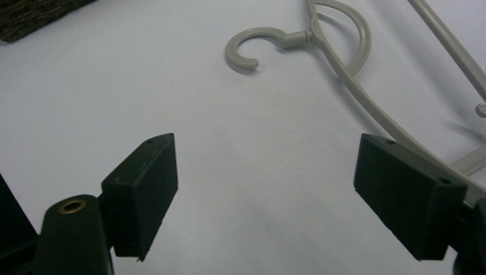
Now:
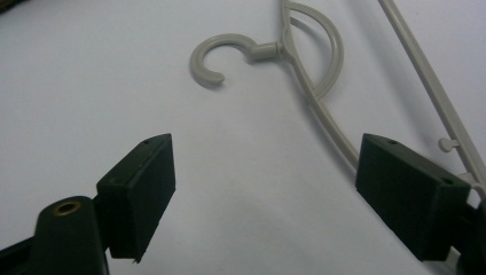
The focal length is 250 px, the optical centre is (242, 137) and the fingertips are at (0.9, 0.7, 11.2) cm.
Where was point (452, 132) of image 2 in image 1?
out of view
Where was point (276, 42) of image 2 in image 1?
[306, 31]
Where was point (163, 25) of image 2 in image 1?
[198, 22]
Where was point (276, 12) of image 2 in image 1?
[303, 7]
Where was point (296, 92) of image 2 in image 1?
[327, 74]
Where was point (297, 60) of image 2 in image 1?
[326, 44]
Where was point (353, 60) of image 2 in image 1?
[381, 45]
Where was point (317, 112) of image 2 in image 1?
[351, 89]
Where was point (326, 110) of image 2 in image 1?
[359, 86]
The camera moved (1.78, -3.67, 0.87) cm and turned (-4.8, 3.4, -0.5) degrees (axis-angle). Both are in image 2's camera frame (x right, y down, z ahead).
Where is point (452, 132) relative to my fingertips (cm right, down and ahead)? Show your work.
Same point in image 1: out of view, so can't triangulate
Estimated depth ≈ 19.1 cm
Right of the camera ≈ 16.2 cm
Down from the camera ≈ -0.4 cm
From the fingertips = (right, down, depth) - fingertips = (16.2, -0.4, 19.1) - (0.9, 0.7, 11.2) = (15.3, -1.1, 7.9) cm
If I closed now, would that point be between the fingertips? no
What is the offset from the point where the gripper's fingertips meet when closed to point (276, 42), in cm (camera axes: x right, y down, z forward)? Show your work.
Same point in image 1: (306, 31)
Lens distortion: small
Corrected for the turn = (306, 31) rotated by (4.8, -3.4, 0.5) degrees = (294, 8)
Disparity in y = 8 - 42 = -34 px
Pixels from centre = 8 - 137 = -129 px
Depth = (focal length · move down - pixels from centre · move ahead) / disparity = (250 · (-3.67) - (-129) · 0.87) / (-34) = (-917.5 - (-112.23)) / (-34) = -805.27 / (-34) = 23.7 cm
Right of the camera = (x - centre x) · depth / focal length = (276 - 242) · 23.7 / 250 = 3.2 cm
Down from the camera = (y - centre y) · depth / focal length = (42 - 137) · 23.7 / 250 = -9.0 cm
From the fingertips = (right, down, depth) - fingertips = (3.2, -9.0, 23.7) - (0.9, 0.7, 11.2) = (2.3, -9.7, 12.5) cm
If I closed now, would that point be between the fingertips? no
